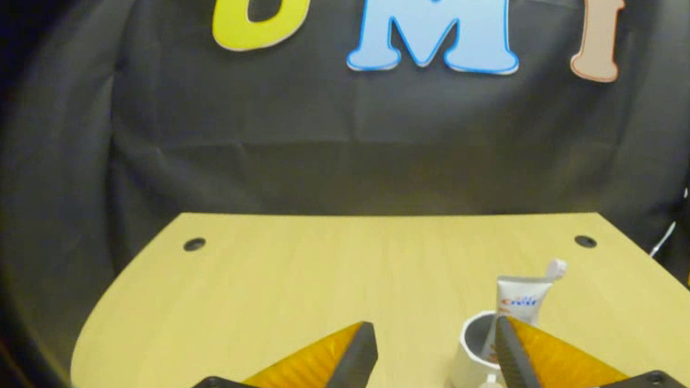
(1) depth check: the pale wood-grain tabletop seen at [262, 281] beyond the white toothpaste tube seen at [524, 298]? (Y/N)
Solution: Y
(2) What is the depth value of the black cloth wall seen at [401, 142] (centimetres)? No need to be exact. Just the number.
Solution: 67
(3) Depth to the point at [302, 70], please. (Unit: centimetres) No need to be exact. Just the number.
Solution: 65
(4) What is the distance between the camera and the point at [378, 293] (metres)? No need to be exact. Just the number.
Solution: 0.47
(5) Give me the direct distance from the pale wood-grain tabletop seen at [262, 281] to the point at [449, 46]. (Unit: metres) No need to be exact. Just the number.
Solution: 0.67
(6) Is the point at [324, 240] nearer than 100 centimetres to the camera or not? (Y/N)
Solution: Y
